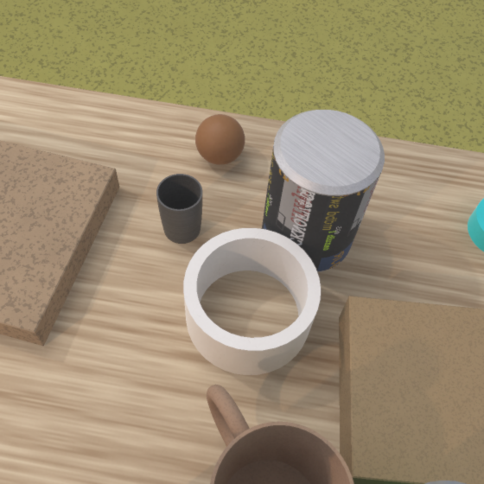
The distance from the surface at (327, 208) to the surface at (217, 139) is 0.138 metres.
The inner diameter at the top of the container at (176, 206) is 0.032 metres.
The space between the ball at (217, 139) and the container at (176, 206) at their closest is 0.045 metres.
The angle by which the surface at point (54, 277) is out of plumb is 89 degrees.
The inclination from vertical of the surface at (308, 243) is 0 degrees.
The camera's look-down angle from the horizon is 58 degrees.
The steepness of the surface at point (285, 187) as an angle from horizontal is 90 degrees.
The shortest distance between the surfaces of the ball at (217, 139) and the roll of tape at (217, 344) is 0.088 metres.
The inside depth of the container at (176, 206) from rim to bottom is 0.043 metres.
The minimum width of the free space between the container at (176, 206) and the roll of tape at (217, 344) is 0.029 metres.
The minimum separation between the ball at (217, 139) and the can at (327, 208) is 0.051 metres.
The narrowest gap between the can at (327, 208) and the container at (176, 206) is 0.047 metres.
